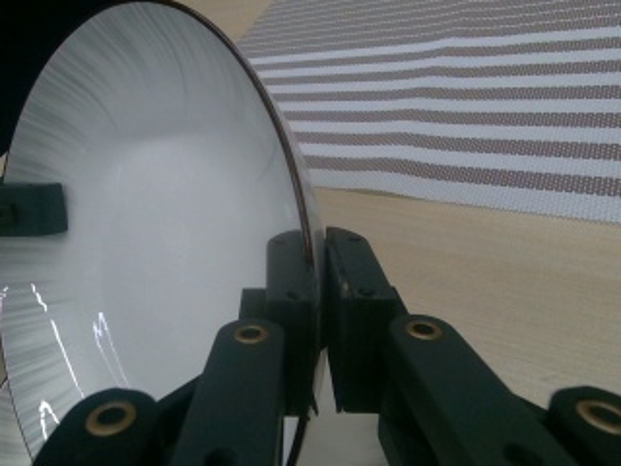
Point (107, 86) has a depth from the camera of 168 mm.
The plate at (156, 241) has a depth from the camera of 178 mm.
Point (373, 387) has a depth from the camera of 76 mm.
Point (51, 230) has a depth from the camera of 185 mm.
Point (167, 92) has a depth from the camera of 161 mm.
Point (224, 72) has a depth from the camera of 134 mm.
